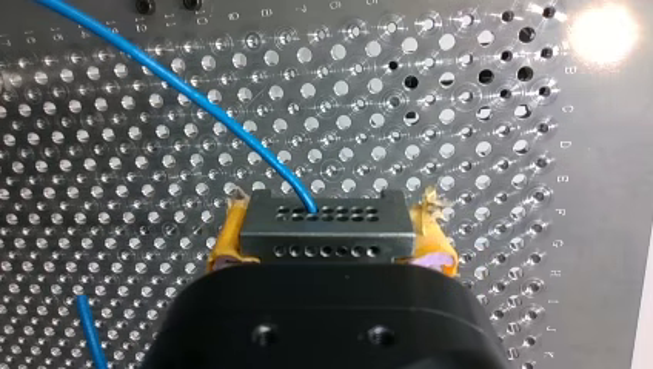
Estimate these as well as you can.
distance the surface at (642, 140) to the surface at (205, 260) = 283 millimetres
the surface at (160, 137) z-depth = 307 millimetres
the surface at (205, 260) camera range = 333 millimetres
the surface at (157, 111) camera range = 301 millimetres
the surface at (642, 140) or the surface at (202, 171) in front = the surface at (642, 140)
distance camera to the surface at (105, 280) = 357 millimetres
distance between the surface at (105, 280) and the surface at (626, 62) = 372 millimetres
